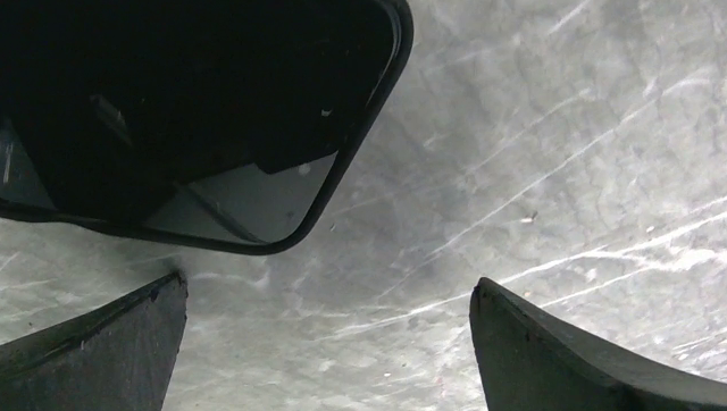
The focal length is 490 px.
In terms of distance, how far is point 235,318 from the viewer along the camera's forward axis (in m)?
0.166

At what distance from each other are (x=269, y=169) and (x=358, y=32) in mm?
41

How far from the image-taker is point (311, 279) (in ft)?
0.537

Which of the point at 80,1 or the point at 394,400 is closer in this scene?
the point at 80,1

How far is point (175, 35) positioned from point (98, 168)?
39 millimetres

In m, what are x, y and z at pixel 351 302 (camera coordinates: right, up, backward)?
(-0.005, -0.035, -0.178)

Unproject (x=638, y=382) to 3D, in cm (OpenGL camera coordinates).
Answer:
(4.1, -2.6, -7.3)

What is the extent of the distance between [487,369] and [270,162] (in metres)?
0.078

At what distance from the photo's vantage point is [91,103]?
10.4 cm

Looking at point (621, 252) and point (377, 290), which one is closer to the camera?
point (377, 290)

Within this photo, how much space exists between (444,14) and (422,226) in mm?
68

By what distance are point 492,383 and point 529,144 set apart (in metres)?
0.070

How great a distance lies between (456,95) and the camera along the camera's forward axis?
0.129 meters

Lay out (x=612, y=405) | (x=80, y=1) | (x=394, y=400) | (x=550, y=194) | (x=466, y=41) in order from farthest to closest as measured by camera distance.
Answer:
(x=394, y=400) > (x=550, y=194) > (x=466, y=41) > (x=80, y=1) > (x=612, y=405)

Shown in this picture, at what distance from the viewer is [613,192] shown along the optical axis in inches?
6.88

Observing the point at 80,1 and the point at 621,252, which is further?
the point at 621,252

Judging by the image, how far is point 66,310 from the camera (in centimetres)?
14.3

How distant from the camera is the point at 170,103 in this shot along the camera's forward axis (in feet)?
0.356

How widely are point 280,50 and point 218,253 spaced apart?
0.066 m

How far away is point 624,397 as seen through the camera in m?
0.067

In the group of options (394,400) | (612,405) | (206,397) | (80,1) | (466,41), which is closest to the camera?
(612,405)

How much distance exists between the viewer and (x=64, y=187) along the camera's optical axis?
0.115 metres

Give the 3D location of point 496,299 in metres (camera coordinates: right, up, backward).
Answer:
(0.033, -0.023, -0.122)
